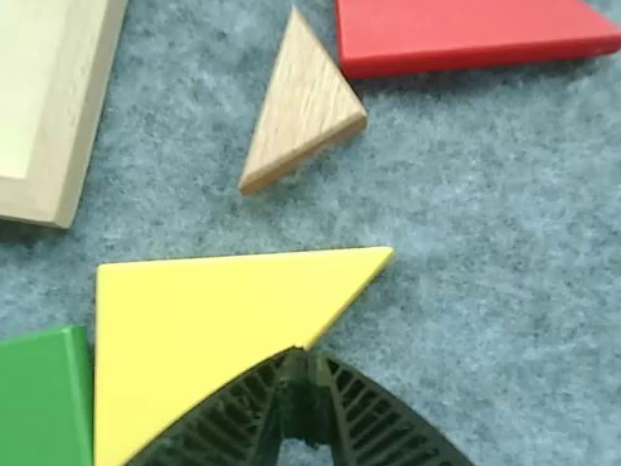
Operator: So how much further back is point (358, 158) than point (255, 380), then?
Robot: Around 3.2 cm
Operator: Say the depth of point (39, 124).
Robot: Around 14.2 cm
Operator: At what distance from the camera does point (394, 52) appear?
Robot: Around 13.6 cm
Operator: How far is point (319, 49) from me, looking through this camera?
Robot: Around 13.9 cm
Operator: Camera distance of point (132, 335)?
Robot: Around 13.0 cm
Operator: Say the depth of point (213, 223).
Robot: Around 14.3 cm
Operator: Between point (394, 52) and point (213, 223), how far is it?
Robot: Around 6.0 cm
